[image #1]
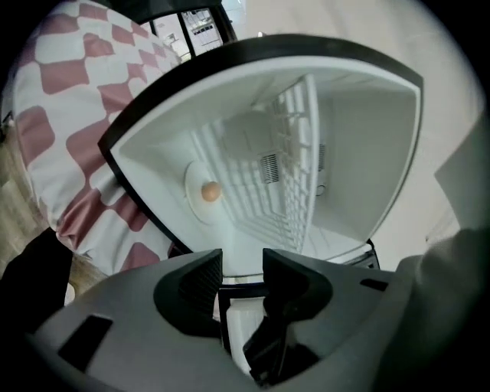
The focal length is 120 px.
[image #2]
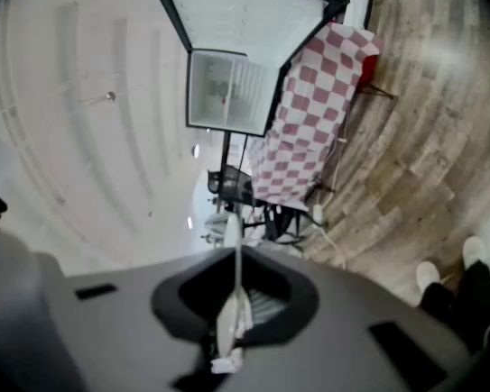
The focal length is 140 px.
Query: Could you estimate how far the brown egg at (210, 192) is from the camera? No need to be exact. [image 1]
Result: approximately 26 cm
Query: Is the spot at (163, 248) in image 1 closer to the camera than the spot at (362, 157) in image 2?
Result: yes
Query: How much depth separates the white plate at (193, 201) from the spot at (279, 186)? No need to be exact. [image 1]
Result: approximately 13 cm
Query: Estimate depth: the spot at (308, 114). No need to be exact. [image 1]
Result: approximately 9 cm
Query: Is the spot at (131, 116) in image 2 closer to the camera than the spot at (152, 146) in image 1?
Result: no
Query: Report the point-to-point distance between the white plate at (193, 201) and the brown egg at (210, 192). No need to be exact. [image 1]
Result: approximately 5 cm
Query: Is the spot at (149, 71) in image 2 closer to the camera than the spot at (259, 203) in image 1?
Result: no
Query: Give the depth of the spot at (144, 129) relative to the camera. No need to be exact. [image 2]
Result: approximately 300 cm
